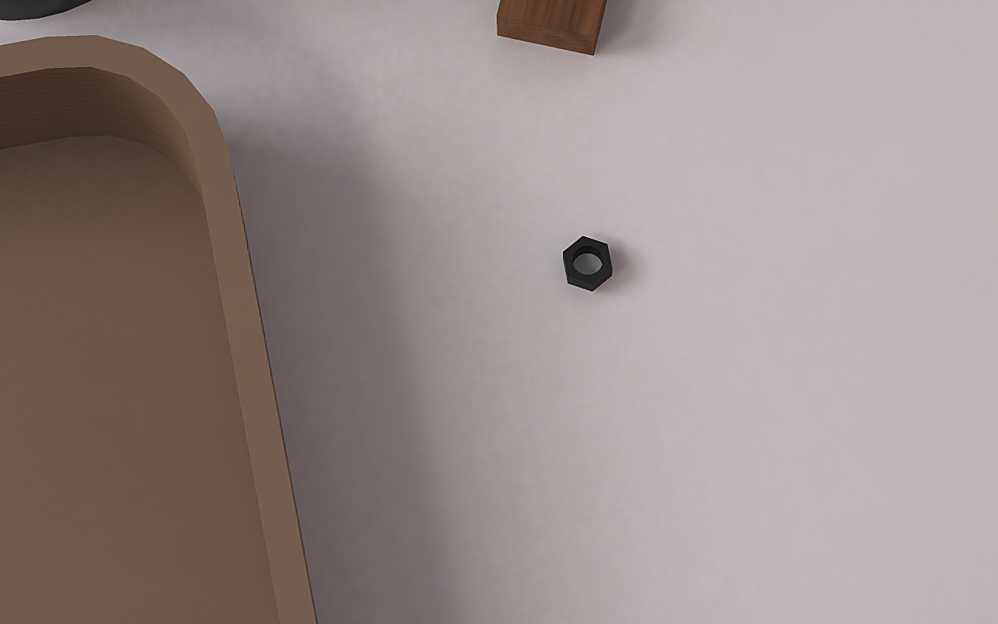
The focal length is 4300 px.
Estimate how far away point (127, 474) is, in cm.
89.8
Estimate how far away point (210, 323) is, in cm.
90.8
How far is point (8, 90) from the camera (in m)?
0.890
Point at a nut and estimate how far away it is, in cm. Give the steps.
Position in the image: (592, 249)
Edge pixels: (582, 236), (592, 290)
Span in pixels = √((592 - 582)² + (290 - 236)²) = 55 px
True span ≈ 1.2 cm
Depth = focal length · true span / span in pixels = 4300 · 1.2 / 55 = 93.8 cm
